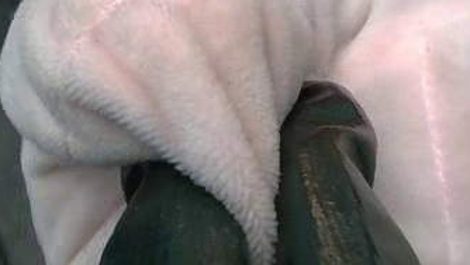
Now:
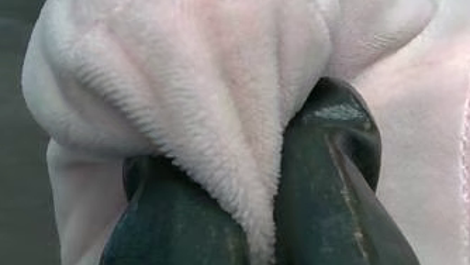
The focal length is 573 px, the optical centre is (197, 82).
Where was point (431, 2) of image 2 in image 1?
moved
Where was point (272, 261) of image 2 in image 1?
on the gripper
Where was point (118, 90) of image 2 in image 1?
moved
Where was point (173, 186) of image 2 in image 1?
on the gripper
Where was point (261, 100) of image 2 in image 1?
moved
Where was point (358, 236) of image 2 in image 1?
on the gripper
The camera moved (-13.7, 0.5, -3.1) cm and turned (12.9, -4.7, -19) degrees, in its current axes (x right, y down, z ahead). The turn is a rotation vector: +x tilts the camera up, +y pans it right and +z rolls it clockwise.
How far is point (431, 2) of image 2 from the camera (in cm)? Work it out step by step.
Match in image 1: it moved, so can't triangulate
Estimated depth ≈ 12.9 cm
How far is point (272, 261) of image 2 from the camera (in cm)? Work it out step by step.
Match in image 1: it moves with the camera, so can't triangulate
Estimated depth ≈ 6.1 cm
